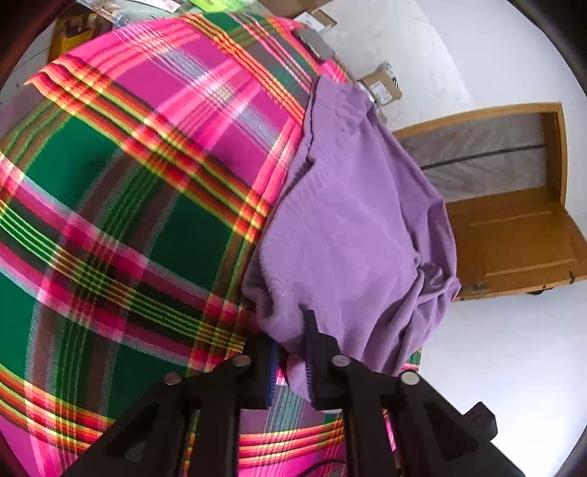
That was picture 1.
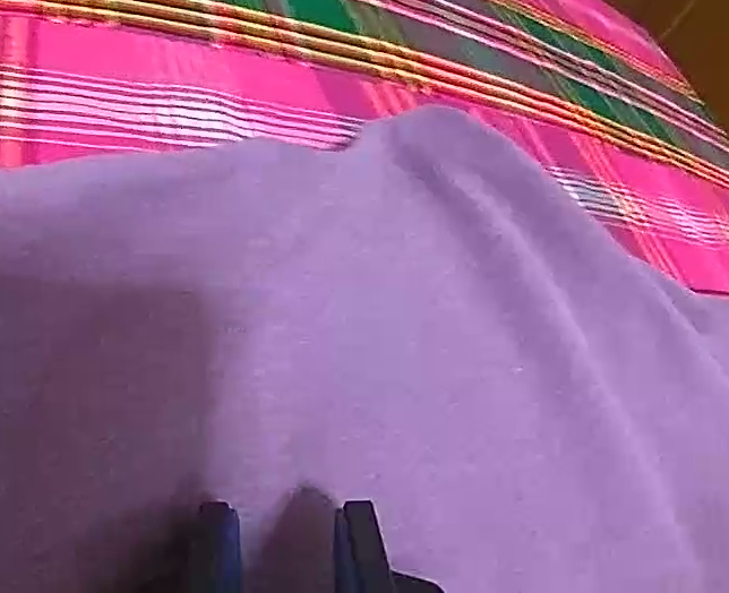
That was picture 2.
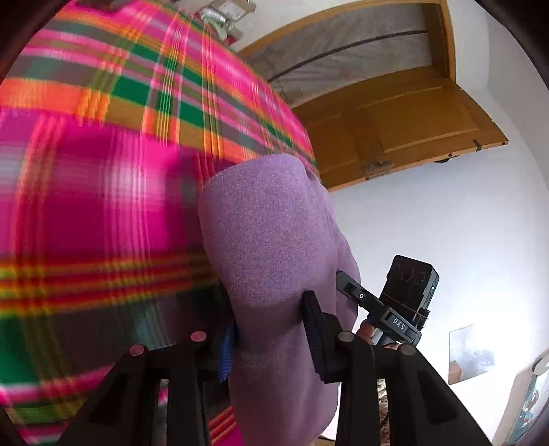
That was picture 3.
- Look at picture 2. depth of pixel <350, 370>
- About 156 mm.
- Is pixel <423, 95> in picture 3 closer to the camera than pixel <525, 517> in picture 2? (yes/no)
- No.
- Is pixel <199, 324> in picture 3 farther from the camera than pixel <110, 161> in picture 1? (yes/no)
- Yes.
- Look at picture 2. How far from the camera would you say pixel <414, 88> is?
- About 291 mm.
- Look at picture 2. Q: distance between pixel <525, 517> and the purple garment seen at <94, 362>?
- About 107 mm.
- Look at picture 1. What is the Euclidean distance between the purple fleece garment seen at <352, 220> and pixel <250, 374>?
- About 162 mm.
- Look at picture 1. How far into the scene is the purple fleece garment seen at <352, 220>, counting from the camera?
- About 199 mm.
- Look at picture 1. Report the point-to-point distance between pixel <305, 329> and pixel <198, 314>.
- About 54 mm.
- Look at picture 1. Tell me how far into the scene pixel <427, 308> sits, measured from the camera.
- About 284 mm.
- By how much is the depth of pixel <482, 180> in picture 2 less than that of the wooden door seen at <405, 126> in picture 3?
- 839 mm.
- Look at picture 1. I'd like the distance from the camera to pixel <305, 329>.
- About 109 mm.
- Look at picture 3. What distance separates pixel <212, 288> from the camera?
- About 173 mm.
